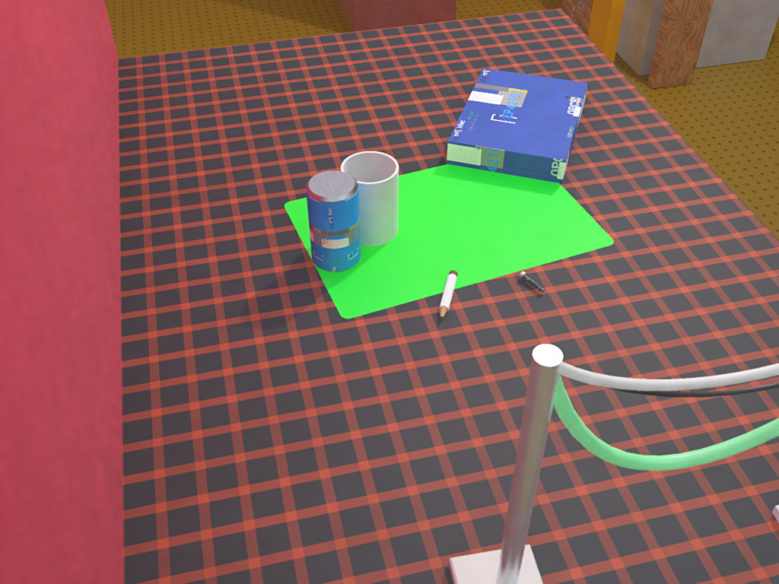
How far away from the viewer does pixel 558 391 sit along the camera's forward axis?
0.554 m

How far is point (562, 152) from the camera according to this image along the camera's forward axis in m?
1.237

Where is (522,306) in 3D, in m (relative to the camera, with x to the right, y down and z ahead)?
(0.168, 0.019, 1.054)

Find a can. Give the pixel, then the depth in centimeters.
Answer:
[334,220], 104.1 centimeters

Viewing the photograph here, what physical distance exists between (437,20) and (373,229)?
230.1 cm

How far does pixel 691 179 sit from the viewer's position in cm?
125.8

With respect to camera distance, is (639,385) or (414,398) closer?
(639,385)

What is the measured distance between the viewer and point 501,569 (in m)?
0.708

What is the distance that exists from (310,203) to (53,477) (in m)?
0.526

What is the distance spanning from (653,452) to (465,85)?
80.7 cm

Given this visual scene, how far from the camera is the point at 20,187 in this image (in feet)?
2.105

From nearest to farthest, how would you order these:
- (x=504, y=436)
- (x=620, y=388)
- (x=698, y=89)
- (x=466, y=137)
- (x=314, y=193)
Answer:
(x=620, y=388)
(x=504, y=436)
(x=314, y=193)
(x=466, y=137)
(x=698, y=89)

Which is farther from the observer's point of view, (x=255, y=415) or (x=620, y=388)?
(x=255, y=415)

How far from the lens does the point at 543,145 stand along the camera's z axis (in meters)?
1.251

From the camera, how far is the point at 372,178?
3.791 ft

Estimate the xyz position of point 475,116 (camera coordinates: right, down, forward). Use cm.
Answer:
(13.5, -27.6, 131.3)

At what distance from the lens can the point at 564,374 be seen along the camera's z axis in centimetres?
54.6

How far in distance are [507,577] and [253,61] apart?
1.126 meters

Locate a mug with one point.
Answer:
(376, 195)
